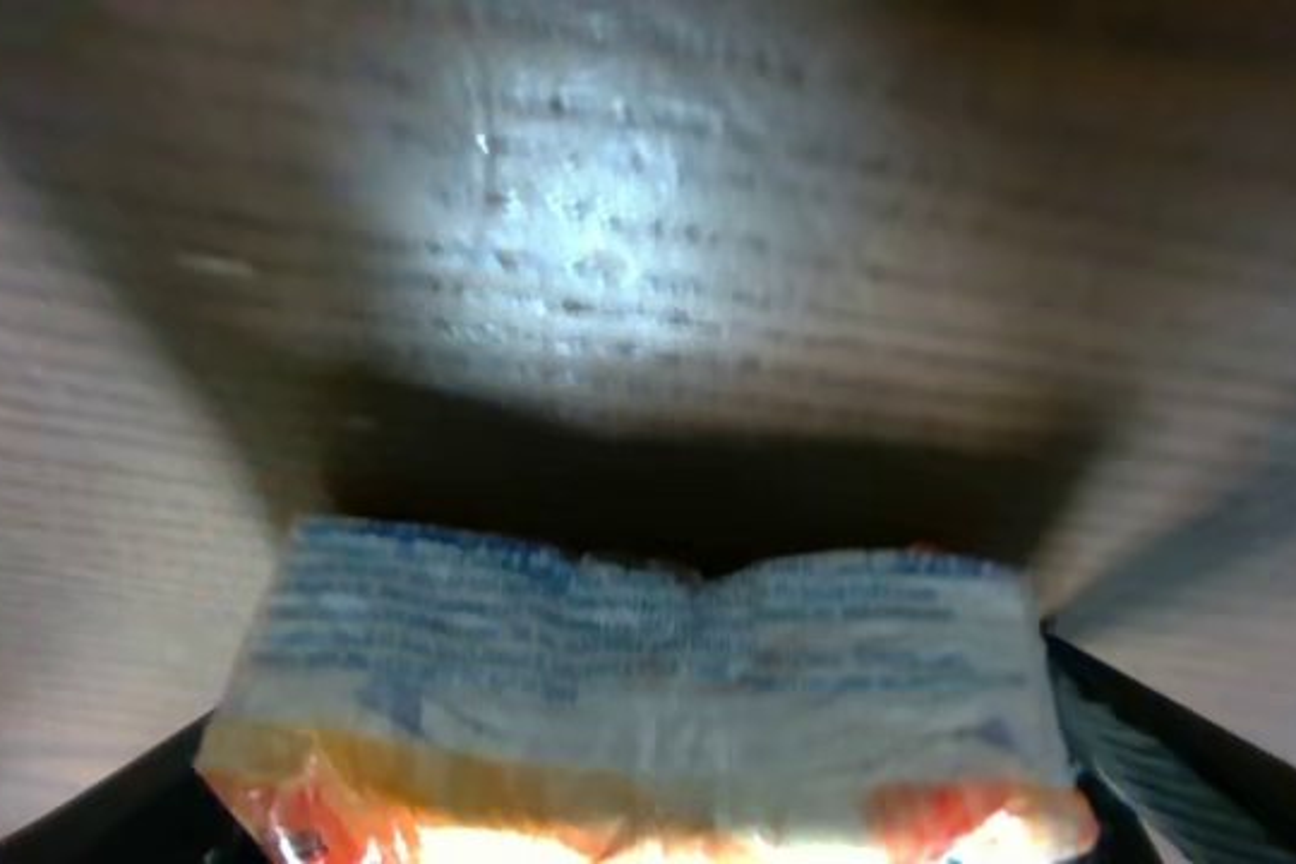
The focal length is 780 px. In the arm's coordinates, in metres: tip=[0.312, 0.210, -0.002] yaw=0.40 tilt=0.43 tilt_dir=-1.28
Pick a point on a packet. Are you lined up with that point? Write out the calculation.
Packet: at (507, 704)
Going straight down, the gripper lands at: (650, 643)
Error right in the image ≈ -0.011 m
Error up in the image ≈ 0.032 m (measured in the arm's xy plane; from this camera angle, the point appears below the landing spot)
Image right, in the arm's axes = (cos(yaw), sin(yaw)) = (cos(0.40), sin(0.40)) = (0.921, 0.389)
Image up, in the arm's axes = (-sin(yaw), cos(yaw)) = (-0.389, 0.921)
Move = error right * image right + error up * image up = -0.011 * (0.921, 0.389) + 0.032 * (-0.389, 0.921) = (-0.023, 0.025) m
Target = tip + move = (0.312, 0.210) + (-0.023, 0.025) = (0.289, 0.235) m
Length of the move = sqrt((-0.023)^2 + 0.025^2) = 0.034 m
Lined up (within 0.02 m)? 0.034 >= 0.02, so no
